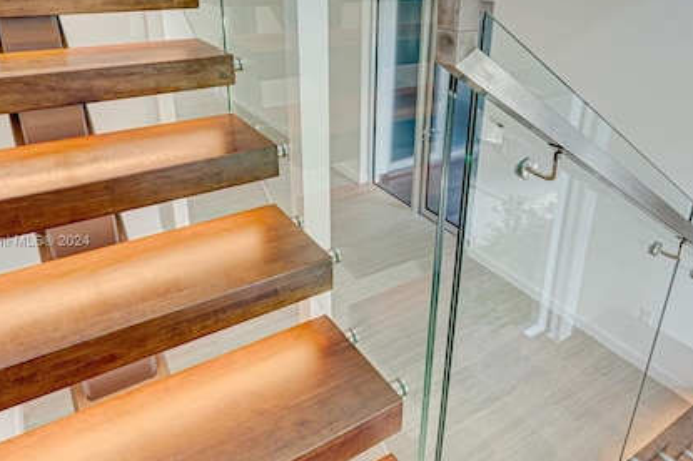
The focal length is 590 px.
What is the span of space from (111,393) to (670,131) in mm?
3034

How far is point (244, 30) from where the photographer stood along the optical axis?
1654mm

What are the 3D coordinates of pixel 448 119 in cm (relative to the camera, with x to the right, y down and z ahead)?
(21, -23, 121)

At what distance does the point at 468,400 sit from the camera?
1.81 meters

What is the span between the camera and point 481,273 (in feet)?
5.67

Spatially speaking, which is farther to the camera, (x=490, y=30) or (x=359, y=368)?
(x=359, y=368)

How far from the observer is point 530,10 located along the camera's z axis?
3757 millimetres

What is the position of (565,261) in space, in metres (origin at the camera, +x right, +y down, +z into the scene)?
(1.19, 0.17, 3.09)

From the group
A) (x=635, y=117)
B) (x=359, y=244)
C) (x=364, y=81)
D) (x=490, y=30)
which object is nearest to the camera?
(x=490, y=30)

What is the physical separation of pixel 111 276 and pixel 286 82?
27.5 inches

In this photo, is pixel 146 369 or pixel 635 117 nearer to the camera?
pixel 146 369

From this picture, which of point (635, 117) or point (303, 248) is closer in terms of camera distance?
point (303, 248)

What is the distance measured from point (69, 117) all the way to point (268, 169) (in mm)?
556

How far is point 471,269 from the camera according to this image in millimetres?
1454

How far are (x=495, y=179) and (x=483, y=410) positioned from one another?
826 millimetres

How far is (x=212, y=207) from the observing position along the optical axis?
176 centimetres

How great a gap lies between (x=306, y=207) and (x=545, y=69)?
0.69 meters

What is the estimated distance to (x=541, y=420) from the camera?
226cm

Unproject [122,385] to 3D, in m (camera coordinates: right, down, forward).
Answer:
(-0.60, 0.42, 1.65)

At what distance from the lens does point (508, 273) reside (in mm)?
2344

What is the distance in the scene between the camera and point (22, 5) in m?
1.55

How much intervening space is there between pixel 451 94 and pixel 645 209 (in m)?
0.72

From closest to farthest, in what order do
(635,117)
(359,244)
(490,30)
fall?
(490,30), (359,244), (635,117)
